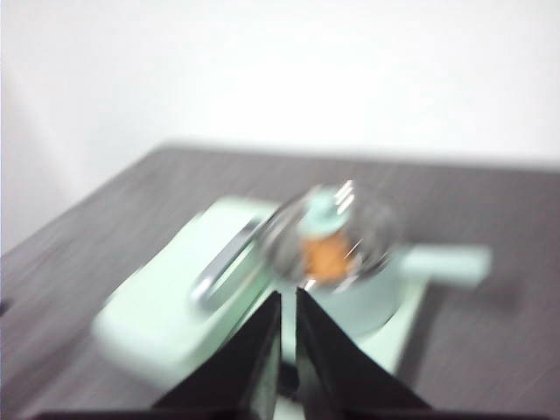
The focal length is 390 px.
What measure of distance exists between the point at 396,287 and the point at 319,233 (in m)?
0.103

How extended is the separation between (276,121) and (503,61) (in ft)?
1.532

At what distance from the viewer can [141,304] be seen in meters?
0.487

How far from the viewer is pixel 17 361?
0.573m

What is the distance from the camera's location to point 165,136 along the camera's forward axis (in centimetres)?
112.8

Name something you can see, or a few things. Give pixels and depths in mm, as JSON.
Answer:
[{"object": "potato", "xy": [325, 256], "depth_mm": 417}]

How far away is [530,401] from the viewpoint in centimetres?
38.6

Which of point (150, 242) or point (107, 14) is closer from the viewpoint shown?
point (150, 242)

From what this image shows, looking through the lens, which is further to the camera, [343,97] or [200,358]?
[343,97]

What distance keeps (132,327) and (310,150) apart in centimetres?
56.3

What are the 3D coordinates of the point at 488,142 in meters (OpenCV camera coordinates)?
(0.364, -0.120, 0.716)

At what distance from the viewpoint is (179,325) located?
0.448m

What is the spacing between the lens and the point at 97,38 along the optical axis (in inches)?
39.78

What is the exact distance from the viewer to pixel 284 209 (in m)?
0.480

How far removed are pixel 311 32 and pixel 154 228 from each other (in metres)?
0.485

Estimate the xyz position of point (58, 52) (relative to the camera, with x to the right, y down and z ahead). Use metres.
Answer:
(-0.640, -0.439, 1.107)

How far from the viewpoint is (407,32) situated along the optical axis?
0.668 metres

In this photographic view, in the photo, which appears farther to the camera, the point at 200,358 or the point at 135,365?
the point at 135,365
